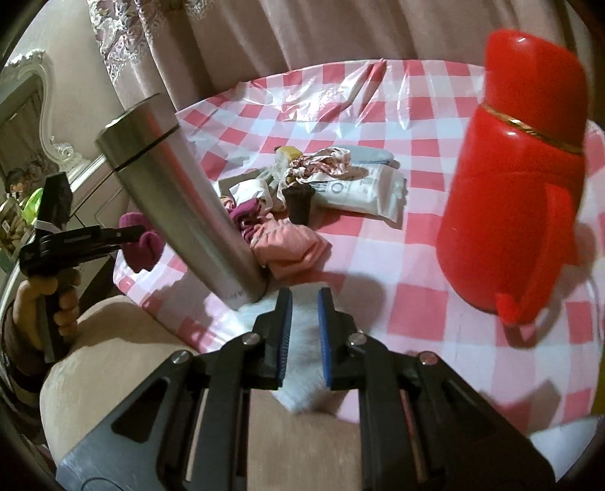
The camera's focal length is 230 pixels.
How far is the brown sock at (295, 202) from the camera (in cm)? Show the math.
Real span ≈ 3.4 cm
Edge pixels: (285, 200), (310, 205)
Apparent span = √((310 - 285)² + (205 - 200)²) = 25 px
Depth = focal length · real span / apparent span = 230 · 3.4 / 25 = 31.3 cm
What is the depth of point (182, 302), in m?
0.268
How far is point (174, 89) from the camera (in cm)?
48.3
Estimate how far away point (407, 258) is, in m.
0.233
